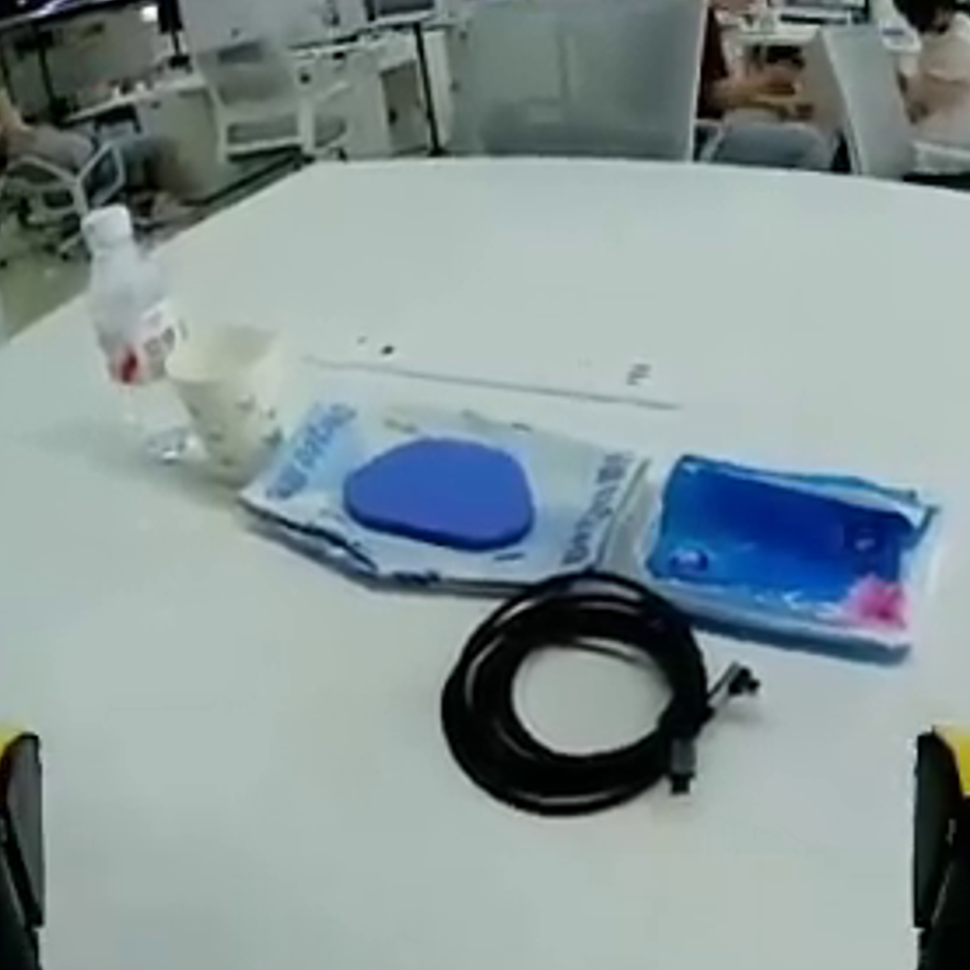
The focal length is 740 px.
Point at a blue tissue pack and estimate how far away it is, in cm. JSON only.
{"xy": [411, 495], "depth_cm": 41.8}
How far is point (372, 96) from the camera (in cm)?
354.0
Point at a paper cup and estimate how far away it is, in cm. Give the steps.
Location: (225, 372)
Opposite edges: (195, 418), (281, 379)
Span in the image = sqrt((281 - 195)**2 + (418 - 379)**2) = 94 px
Actual span ~ 6.0 cm
Distance = focal length * actual span / span in the image = 740 * 6.0 / 94 = 47.2 cm
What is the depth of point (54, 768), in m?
0.293
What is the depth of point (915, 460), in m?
0.404
